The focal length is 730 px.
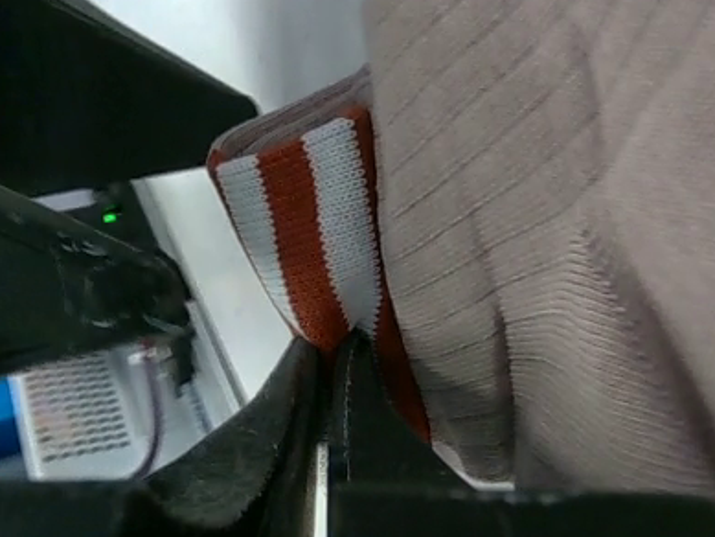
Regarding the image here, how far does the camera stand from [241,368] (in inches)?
12.04

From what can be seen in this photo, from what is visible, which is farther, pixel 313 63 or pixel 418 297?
pixel 313 63

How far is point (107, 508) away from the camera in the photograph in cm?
3.3

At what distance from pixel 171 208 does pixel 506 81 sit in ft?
0.92

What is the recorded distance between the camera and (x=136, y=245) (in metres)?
0.41

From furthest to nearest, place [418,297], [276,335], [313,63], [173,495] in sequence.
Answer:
[276,335] → [313,63] → [418,297] → [173,495]

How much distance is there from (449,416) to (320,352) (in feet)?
0.09

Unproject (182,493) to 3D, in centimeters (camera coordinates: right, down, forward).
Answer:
(-1.7, 2.2, 7.2)

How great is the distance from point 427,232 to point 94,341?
56 millimetres

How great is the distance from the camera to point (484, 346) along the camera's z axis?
113mm

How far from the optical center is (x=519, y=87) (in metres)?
0.10

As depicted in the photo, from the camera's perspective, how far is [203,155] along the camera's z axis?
17.5 centimetres

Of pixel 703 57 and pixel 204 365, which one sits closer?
pixel 703 57

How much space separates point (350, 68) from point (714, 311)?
0.09 m

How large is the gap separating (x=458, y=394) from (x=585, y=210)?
4.1cm

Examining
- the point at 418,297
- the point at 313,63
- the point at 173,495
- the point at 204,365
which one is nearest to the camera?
the point at 173,495

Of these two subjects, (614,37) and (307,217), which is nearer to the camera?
(614,37)

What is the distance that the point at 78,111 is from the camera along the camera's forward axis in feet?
0.56

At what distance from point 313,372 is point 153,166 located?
82mm

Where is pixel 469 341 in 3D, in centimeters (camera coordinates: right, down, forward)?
(1.8, 1.2, 11.5)

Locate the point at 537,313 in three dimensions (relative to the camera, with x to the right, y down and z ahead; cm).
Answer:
(2.6, 0.6, 10.3)

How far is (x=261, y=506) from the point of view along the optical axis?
65 millimetres

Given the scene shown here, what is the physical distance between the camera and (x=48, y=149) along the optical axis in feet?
0.58
